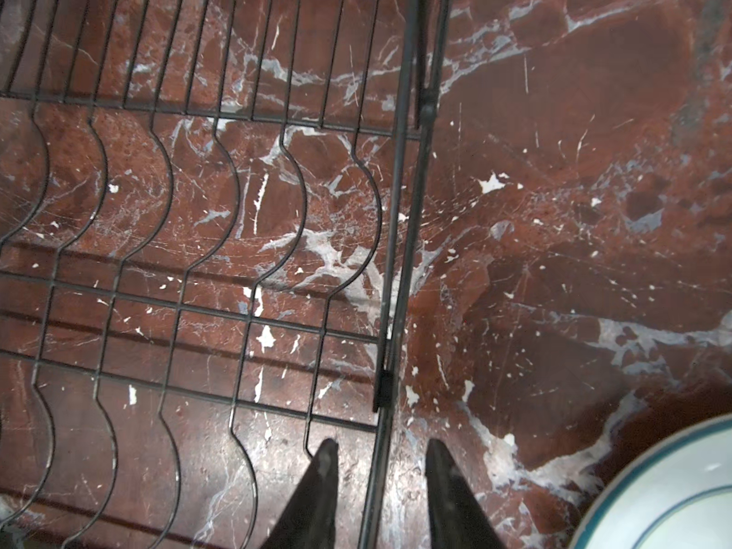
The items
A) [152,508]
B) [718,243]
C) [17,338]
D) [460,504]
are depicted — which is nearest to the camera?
[460,504]

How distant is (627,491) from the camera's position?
119 millimetres

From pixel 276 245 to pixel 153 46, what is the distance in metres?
0.143

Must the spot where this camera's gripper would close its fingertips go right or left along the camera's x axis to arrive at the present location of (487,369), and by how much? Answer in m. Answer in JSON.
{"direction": "right", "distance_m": 0.056}

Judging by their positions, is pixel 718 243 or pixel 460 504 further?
pixel 718 243

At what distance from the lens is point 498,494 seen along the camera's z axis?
0.146m

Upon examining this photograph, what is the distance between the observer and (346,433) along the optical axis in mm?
160

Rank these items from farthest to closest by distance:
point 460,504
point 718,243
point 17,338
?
1. point 17,338
2. point 718,243
3. point 460,504

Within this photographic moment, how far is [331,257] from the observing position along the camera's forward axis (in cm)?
16.9

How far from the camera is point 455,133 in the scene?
16.5 centimetres

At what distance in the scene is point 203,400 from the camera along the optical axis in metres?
0.173

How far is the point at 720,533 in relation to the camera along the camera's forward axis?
0.130 metres

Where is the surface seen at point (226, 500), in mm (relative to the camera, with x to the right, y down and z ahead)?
(-73, 112, 166)

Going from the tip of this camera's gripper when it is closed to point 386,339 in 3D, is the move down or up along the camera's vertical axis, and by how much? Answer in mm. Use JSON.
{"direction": "up", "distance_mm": 19}

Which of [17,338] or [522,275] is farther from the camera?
[17,338]

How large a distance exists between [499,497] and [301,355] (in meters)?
0.118

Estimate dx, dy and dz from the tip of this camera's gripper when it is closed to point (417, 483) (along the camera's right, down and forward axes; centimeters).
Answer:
(2.1, 4.6, 5.8)

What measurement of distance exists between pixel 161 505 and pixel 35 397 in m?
0.097

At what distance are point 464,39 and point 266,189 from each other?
134mm

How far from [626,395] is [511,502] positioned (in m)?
0.073

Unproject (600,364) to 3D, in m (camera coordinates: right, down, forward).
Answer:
(0.114, 0.041, 0.145)

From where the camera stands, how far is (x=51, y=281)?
0.192 m

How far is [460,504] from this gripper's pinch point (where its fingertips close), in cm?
3.3

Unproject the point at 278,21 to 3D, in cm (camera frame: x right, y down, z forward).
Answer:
(-5.1, -14.0, 18.6)

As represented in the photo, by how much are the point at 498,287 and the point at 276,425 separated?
13.5 centimetres

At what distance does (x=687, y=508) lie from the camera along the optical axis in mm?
130

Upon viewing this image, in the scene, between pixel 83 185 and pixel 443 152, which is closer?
pixel 443 152
